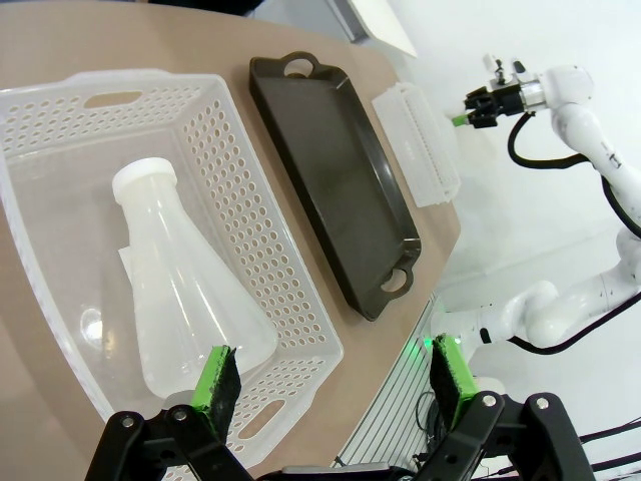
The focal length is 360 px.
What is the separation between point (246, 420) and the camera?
26.5 cm

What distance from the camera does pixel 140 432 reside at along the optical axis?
0.273 feet

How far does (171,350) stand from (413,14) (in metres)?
1.852

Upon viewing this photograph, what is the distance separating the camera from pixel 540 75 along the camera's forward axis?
2.055 feet

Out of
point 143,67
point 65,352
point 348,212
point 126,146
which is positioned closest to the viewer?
point 65,352

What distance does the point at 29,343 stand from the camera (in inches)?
7.26

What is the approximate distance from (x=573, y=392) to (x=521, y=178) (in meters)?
1.223

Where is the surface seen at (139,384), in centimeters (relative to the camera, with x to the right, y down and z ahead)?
(-14.1, 10.8, 24.5)

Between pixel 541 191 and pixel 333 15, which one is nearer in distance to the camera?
pixel 333 15

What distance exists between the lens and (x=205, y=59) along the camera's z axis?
15.37 inches

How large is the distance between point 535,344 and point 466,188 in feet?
3.373

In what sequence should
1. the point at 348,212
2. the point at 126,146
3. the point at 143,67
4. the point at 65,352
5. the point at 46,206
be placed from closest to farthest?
the point at 65,352
the point at 46,206
the point at 126,146
the point at 143,67
the point at 348,212

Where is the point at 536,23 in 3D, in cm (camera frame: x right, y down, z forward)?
(100.0, -102.5, 123.5)

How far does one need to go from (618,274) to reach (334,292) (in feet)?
2.580

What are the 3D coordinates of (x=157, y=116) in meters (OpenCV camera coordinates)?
(-0.148, -0.118, 0.295)

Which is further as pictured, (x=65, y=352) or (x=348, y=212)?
(x=348, y=212)

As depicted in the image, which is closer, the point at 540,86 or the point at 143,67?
the point at 143,67

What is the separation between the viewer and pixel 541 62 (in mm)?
1297

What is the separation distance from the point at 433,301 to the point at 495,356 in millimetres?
960

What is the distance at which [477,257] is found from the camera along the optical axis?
69.39 inches

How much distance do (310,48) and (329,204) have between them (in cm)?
33.2

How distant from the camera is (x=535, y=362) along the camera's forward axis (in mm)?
1645

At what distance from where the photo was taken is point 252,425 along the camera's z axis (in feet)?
0.916
